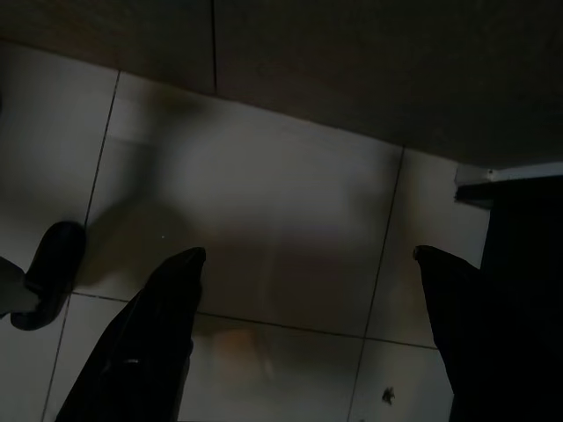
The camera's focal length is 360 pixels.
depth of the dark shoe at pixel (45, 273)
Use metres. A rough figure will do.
0.57 m
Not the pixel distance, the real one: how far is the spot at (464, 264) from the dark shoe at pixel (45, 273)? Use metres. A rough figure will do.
0.64 m
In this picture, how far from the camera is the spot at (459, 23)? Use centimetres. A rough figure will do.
30 cm
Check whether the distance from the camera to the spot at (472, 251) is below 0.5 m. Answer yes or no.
no
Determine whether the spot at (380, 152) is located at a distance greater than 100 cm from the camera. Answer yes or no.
no
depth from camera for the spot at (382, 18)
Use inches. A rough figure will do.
12 in
